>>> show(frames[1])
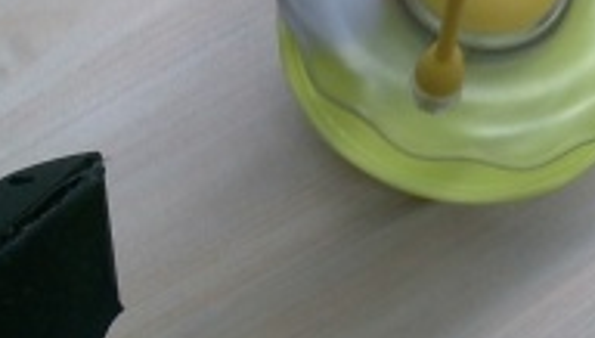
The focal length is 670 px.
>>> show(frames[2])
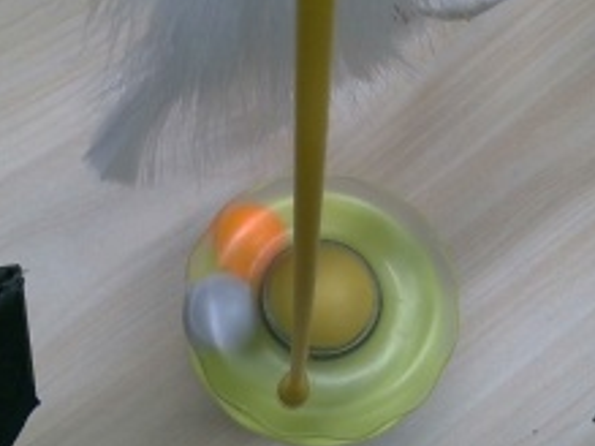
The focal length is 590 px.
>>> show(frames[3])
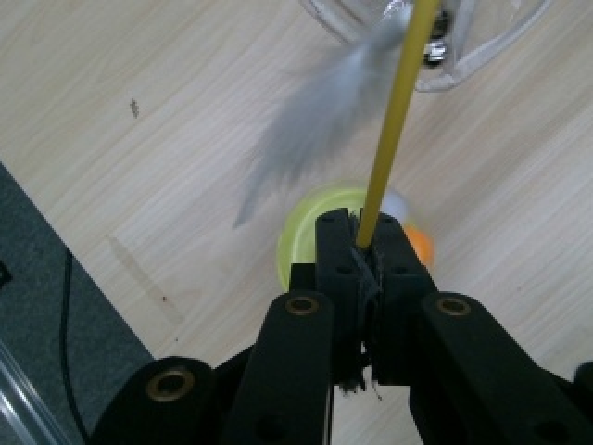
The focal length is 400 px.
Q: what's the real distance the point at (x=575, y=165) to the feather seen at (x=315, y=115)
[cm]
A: 19.0 centimetres
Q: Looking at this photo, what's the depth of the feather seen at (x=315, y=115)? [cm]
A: 30.3 centimetres
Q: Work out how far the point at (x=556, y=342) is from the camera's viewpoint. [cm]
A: 26.5 centimetres
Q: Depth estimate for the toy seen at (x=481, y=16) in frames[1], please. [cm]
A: 12.8 centimetres
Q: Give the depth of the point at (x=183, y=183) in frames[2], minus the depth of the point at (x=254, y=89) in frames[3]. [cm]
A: -6.8 centimetres
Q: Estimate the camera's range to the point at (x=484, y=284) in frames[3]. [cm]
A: 27.5 centimetres
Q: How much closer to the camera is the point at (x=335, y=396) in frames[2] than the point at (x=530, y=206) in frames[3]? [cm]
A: 10.0 centimetres
